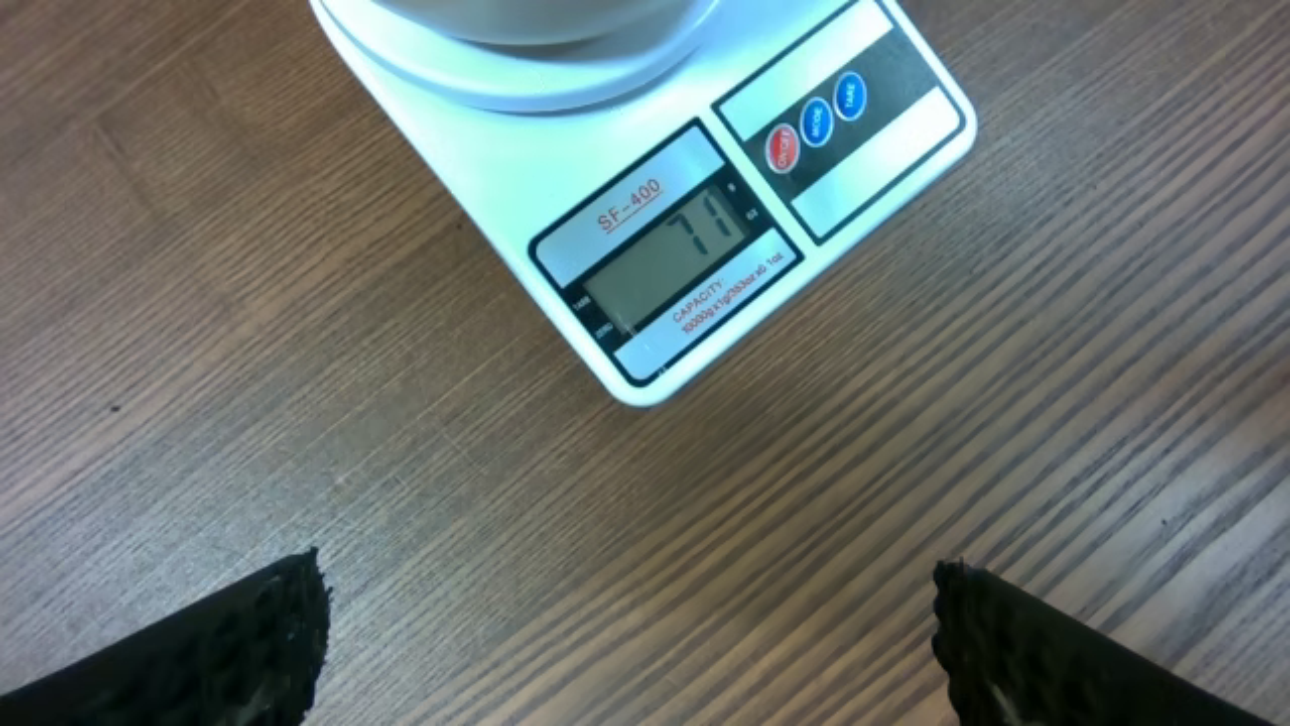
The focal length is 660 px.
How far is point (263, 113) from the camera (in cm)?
22.1
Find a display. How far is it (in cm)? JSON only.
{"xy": [696, 232], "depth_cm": 20.1}
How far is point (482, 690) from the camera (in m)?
0.202
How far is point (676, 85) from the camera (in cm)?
20.3
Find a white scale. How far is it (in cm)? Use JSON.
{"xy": [666, 202], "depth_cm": 20.1}
